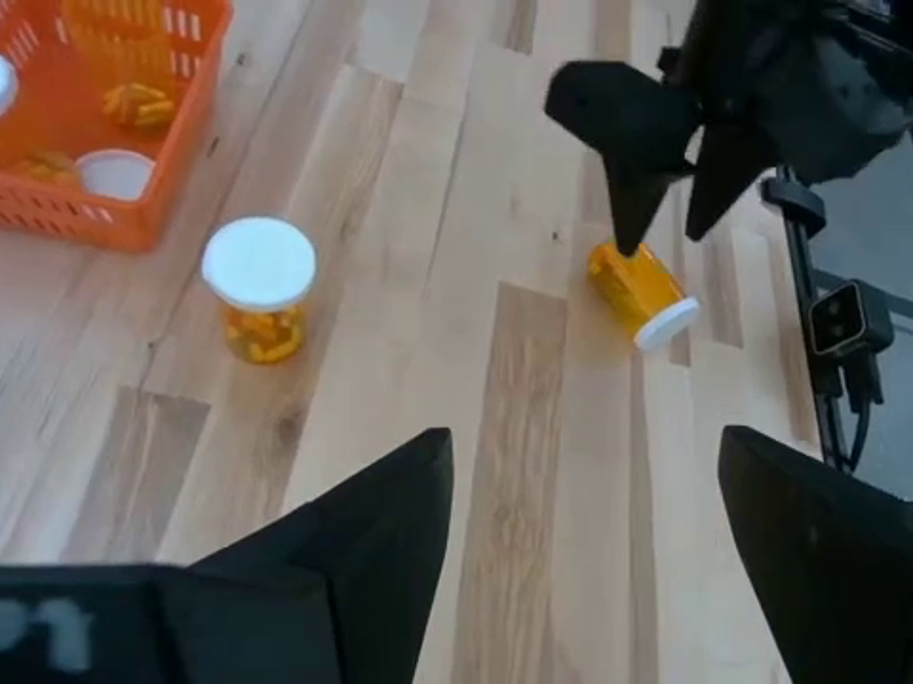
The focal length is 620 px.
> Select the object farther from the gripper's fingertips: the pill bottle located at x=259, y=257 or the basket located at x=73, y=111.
The basket
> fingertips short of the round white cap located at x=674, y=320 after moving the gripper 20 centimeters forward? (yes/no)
Yes
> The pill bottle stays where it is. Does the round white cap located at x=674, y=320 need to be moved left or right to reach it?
Left
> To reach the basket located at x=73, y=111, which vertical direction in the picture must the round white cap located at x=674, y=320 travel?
Up
